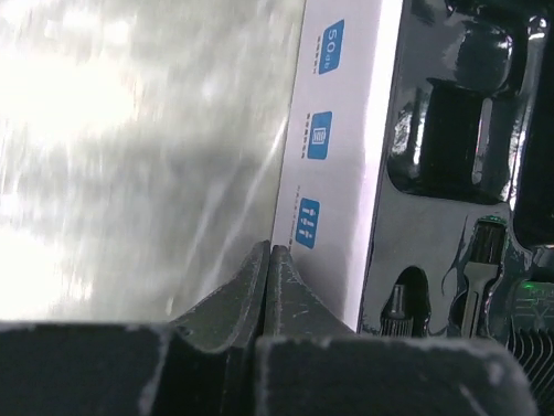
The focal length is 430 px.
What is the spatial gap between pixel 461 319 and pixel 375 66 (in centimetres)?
9.5

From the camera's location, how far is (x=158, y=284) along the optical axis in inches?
6.49

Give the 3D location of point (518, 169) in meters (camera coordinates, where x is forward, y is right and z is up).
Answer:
(0.168, 0.096, 0.015)

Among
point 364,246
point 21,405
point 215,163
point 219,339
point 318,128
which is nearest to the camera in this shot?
point 21,405

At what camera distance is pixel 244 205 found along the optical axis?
17.2cm

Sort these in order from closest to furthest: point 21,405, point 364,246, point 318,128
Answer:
point 21,405, point 364,246, point 318,128

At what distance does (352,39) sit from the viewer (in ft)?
0.417

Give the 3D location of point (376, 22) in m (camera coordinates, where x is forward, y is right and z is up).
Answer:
(0.115, 0.027, 0.050)

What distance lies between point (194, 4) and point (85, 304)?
0.378 feet

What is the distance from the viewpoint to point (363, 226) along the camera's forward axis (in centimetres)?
11.6

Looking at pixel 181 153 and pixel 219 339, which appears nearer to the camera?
pixel 219 339

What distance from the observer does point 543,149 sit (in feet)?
0.552

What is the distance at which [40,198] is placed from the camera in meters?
0.148

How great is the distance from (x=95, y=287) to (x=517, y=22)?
0.627 feet

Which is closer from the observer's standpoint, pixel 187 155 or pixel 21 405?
pixel 21 405

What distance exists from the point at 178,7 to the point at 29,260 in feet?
0.338

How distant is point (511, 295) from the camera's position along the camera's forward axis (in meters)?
0.159

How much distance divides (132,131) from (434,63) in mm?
116

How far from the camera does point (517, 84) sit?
0.555 ft

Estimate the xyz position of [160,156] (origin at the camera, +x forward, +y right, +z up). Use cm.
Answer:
(15.9, -4.3, 1.9)

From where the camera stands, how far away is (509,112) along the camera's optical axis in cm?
16.9

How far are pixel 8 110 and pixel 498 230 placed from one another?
0.175 metres

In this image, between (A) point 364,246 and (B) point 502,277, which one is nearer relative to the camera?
(A) point 364,246
